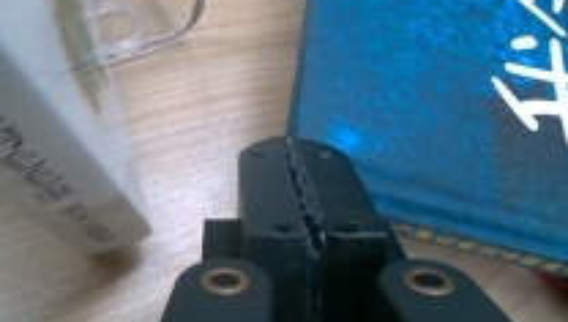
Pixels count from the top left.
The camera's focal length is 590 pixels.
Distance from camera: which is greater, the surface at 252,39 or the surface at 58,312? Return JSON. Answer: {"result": "surface at 252,39"}
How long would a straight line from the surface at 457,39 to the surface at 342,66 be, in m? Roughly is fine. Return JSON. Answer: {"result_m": 0.03}
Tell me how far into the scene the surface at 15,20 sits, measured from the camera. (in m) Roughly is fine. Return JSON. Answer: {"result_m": 0.06}
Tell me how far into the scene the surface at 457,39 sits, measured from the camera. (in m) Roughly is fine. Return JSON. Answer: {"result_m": 0.15}
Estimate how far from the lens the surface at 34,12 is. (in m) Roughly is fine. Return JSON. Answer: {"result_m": 0.07}
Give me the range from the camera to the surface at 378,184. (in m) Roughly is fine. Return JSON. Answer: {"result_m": 0.12}
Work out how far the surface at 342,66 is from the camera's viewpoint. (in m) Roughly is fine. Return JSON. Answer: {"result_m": 0.14}
